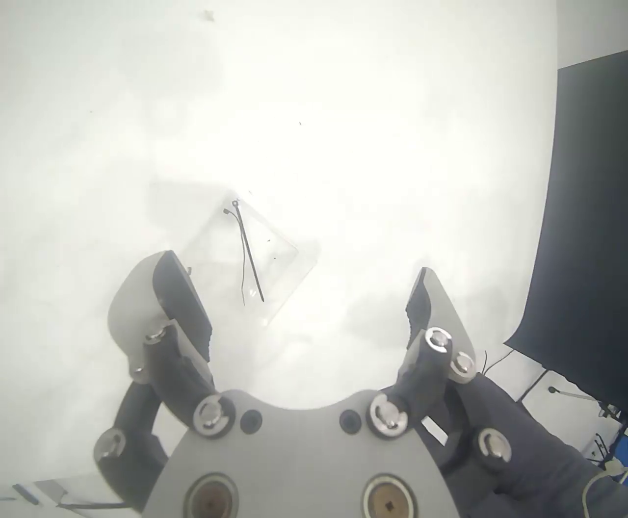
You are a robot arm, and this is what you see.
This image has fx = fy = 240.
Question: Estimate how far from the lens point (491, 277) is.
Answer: Roughly 34.7 cm.

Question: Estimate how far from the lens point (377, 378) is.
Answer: Roughly 31.9 cm.

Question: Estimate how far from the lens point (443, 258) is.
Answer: Roughly 30.4 cm.

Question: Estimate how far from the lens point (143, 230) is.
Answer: Roughly 19.2 cm.

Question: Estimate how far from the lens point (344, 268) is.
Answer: Roughly 26.0 cm.

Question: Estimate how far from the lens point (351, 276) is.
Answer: Roughly 26.5 cm.

